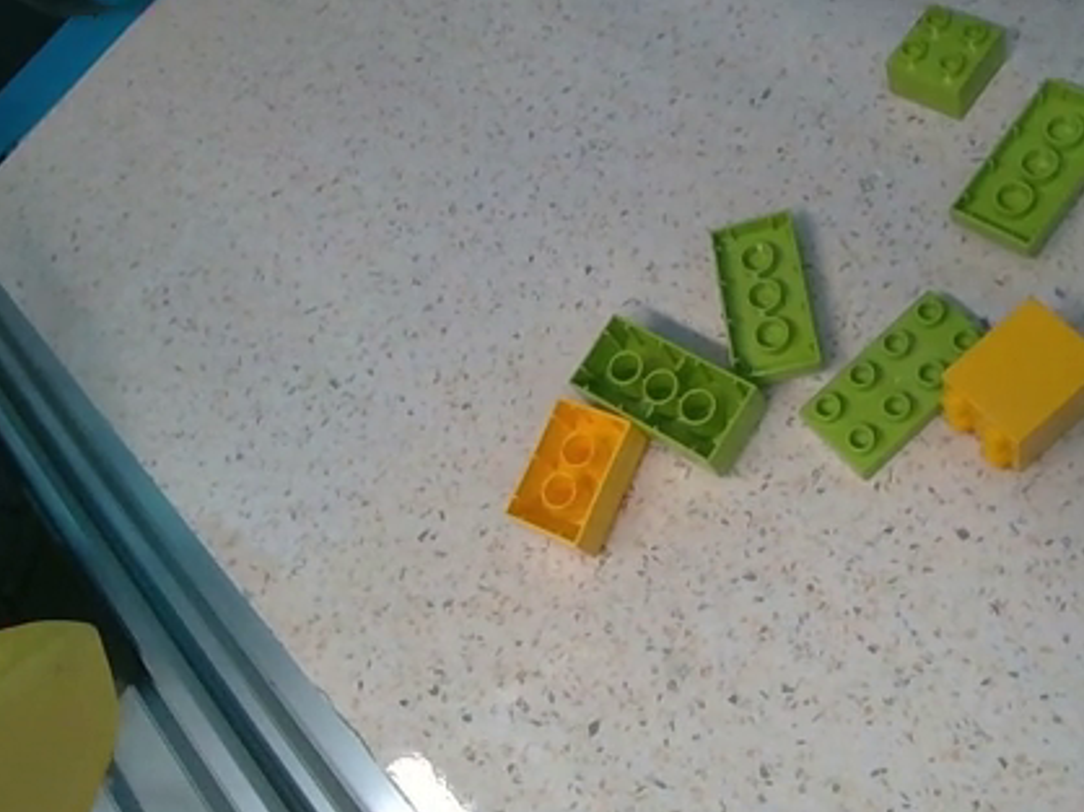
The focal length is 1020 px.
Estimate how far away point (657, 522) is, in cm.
36.2
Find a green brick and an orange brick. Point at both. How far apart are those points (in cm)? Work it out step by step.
Green brick: pixel (670, 390), depth ≈ 37.0 cm
Orange brick: pixel (579, 473), depth ≈ 35.9 cm
Difference across the image ≈ 4.3 cm
Depth difference = 37.0 - 35.9 = 1.1 cm
Straight-line distance = √(difference across the image² + depth difference²) = √(4.3² + 1.1²) = 4.4 cm
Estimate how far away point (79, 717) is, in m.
0.089
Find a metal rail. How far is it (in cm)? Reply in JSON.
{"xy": [99, 520], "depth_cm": 45.8}
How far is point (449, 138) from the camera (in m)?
0.482
